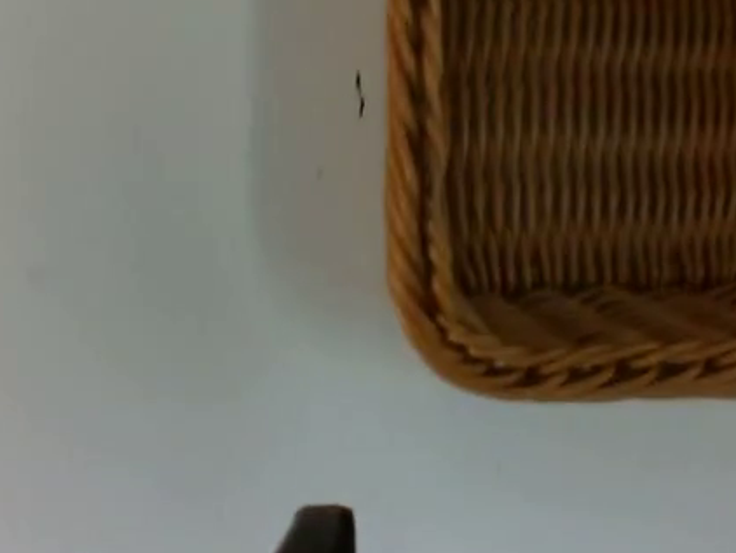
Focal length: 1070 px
Q1. Now find how far the spot at x=68, y=313 is from the spot at x=492, y=545. [centimetres] Number only.
A1. 14.7

Q2. Is the spot at x=358, y=421 at less than 13 centimetres from the camera?
A2. no

Q3. Estimate the real-world distance between the spot at x=299, y=491 and the spot at x=600, y=512. [centimetres] Number only.
A3. 9.8

Q4. How far does the camera sit from the spot at x=68, y=313, in centimetres? Number only.
A4. 31.2

Q5. Camera distance of the spot at x=543, y=550, in centimetres? Number only.
A5. 33.8

Q6. What's the distance to the spot at x=299, y=491 from the camera position, in centimetres? Number only.
A6. 32.3

